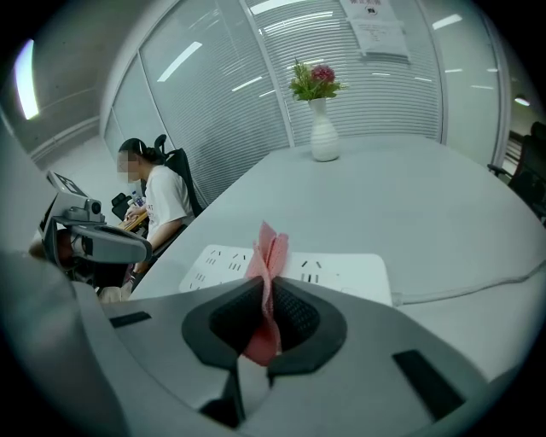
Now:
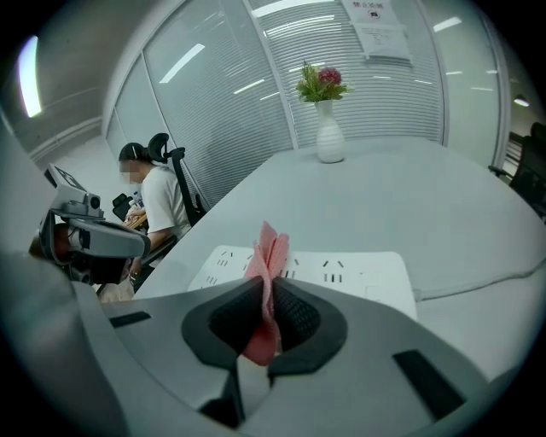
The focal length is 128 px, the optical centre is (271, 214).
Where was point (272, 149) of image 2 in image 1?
[269, 147]
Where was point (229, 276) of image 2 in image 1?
[217, 274]
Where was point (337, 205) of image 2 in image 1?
[326, 204]
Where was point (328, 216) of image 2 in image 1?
[315, 216]
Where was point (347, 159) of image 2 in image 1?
[342, 157]
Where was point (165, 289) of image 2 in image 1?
[162, 286]
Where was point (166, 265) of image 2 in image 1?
[163, 264]
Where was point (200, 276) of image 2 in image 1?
[191, 273]
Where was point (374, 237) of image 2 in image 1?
[360, 238]
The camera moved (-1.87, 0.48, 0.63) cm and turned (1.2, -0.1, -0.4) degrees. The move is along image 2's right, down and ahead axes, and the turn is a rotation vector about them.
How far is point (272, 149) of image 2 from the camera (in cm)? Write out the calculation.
In image 1: (269, 147)
Lens distortion: small
Corrected for the turn = (269, 147) rotated by (-1.2, 0.1, 0.4) degrees = (270, 150)
Shift in x = 270 - 272 = -2 px, too small to triangulate
Depth ~ 87.3 cm
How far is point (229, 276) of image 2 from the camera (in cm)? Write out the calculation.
In image 1: (217, 274)
Lens distortion: too large to triangulate
Depth ~ 13.4 cm
